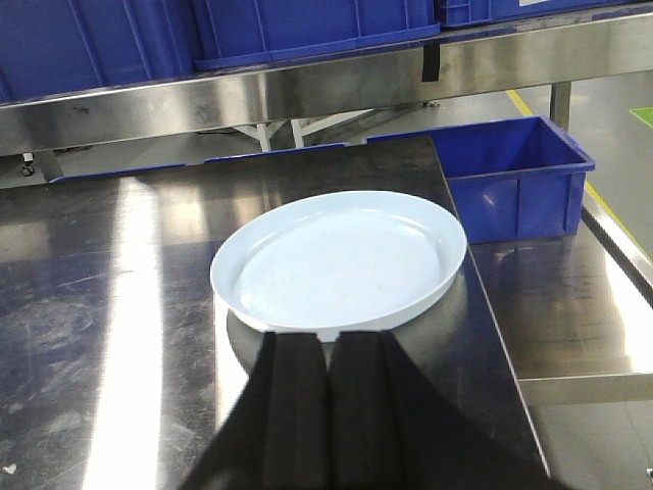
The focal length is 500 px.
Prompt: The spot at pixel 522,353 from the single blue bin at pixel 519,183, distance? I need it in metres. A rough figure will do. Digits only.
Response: 0.39

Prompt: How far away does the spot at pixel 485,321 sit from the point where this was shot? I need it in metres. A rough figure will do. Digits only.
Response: 0.31

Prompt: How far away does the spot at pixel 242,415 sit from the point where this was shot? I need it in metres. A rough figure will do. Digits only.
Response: 0.08

